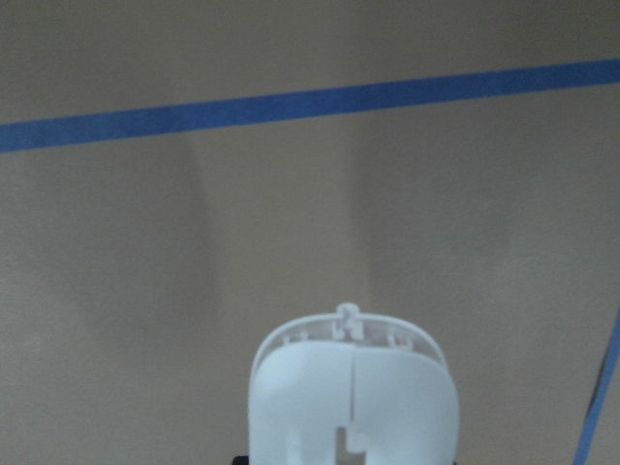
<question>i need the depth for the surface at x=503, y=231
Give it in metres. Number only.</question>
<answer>0.213</answer>
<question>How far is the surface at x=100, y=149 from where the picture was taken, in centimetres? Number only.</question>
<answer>17.3</answer>
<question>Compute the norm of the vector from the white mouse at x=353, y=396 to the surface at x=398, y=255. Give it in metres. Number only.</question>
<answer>0.079</answer>
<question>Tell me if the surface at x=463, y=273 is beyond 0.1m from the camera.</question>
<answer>Yep.</answer>
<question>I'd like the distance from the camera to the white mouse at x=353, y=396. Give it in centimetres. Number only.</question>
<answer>15.2</answer>
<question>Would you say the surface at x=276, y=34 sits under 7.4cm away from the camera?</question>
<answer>Nope.</answer>
